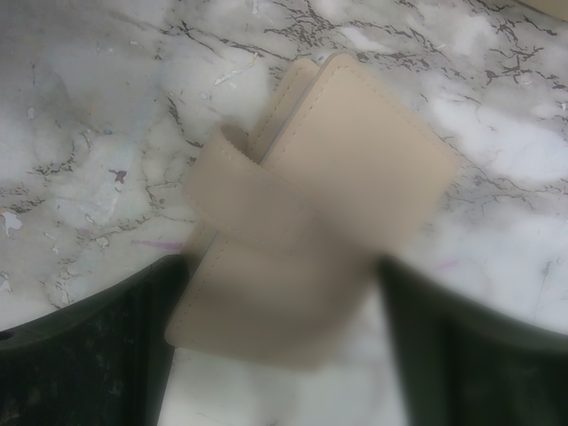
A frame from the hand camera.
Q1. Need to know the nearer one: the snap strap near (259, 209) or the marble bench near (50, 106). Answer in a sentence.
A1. For the snap strap near (259, 209) versus the marble bench near (50, 106), closer to the camera is the snap strap.

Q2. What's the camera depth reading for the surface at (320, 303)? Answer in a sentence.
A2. The distance between the lens and the surface at (320, 303) is 14.2 cm.

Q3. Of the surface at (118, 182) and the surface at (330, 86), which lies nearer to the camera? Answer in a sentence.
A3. Between the surface at (118, 182) and the surface at (330, 86), the lens is nearest to the surface at (330, 86).

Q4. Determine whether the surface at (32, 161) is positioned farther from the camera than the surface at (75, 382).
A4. Yes.

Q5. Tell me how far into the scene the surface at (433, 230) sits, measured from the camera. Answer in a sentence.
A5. As far as I can tell, the surface at (433, 230) is 16.8 cm from the camera.

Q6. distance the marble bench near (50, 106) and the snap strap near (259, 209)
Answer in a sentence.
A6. As the crow flies, the marble bench near (50, 106) to the snap strap near (259, 209) is 9.5 cm.

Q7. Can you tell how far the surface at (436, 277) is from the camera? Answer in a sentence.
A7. The surface at (436, 277) appears at a camera distance of 17.3 cm.

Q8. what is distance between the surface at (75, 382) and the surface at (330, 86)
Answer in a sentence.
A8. Going straight from the surface at (75, 382) to the surface at (330, 86) covers 9.7 cm.

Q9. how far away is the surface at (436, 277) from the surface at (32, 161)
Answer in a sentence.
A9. The vector from the surface at (32, 161) to the surface at (436, 277) has a length of 17.6 cm.

